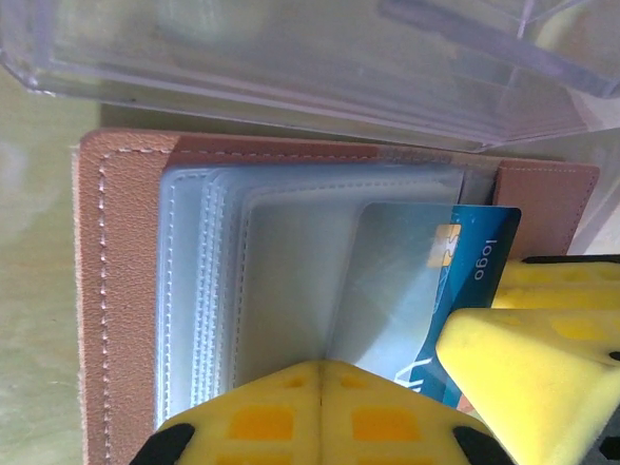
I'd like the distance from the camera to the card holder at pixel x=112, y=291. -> ~72 millimetres
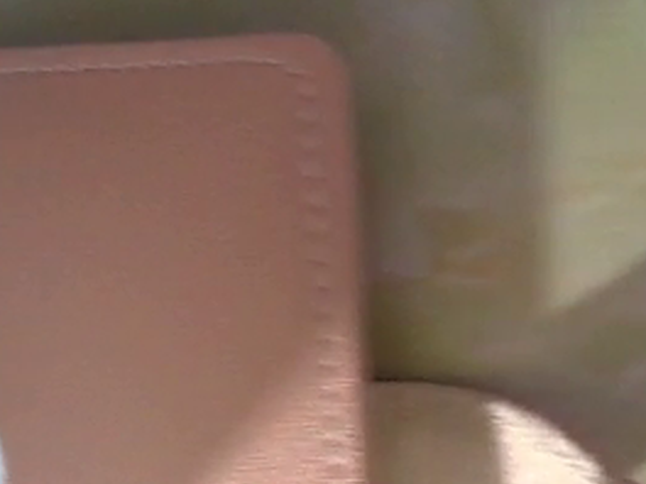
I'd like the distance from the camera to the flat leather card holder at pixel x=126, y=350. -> ~121 millimetres
